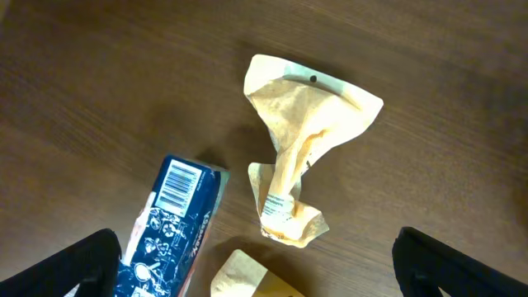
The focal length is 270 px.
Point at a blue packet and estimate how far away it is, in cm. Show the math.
Position in the image: (171, 226)
Edges: (136, 220), (201, 244)
Span in the image = √((201 - 136)² + (244 - 220)²) = 69 px
Actual span ≈ 6.5 cm
Distance = focal length · actual span / span in the image = 270 · 6.5 / 69 = 25.4 cm
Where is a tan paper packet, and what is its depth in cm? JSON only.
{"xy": [316, 110], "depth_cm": 26.9}
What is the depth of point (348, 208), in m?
0.307
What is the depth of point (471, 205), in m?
0.300
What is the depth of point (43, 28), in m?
0.352
